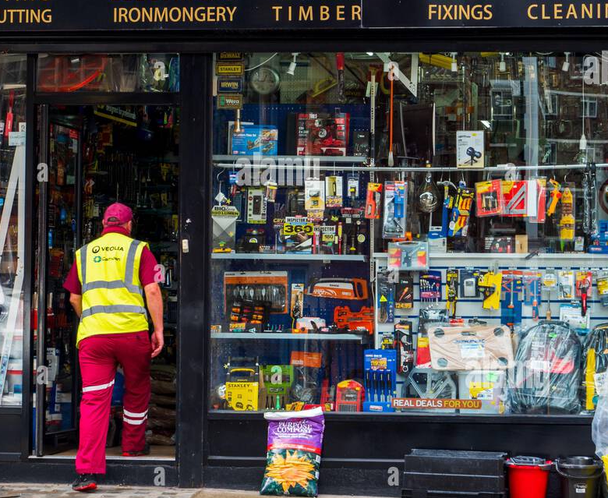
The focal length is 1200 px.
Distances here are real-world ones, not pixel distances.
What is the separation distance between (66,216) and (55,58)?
126cm

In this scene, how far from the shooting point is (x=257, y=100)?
29.0ft

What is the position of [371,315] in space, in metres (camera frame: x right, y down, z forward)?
(0.49, 0.49, 8.83)

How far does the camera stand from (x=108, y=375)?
8.63 metres

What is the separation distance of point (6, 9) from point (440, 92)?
318 cm

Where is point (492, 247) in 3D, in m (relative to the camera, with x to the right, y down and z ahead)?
(1.37, -0.01, 8.76)

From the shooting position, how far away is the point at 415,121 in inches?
347

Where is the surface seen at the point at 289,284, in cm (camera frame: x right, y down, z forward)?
(-11, 26, 889)

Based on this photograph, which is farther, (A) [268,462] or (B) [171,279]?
(B) [171,279]

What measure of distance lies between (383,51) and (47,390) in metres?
3.55

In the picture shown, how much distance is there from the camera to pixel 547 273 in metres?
8.72

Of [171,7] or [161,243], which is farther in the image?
[161,243]

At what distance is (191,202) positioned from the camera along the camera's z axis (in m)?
8.65

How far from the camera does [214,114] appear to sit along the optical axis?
878 centimetres

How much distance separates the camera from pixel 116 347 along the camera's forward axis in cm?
858

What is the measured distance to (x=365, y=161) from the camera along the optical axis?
29.0 feet

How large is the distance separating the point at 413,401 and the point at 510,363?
76cm

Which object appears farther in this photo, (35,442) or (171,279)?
(171,279)

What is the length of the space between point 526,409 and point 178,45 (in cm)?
363

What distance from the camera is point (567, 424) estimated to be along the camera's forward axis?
845cm

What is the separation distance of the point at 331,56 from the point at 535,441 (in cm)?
311
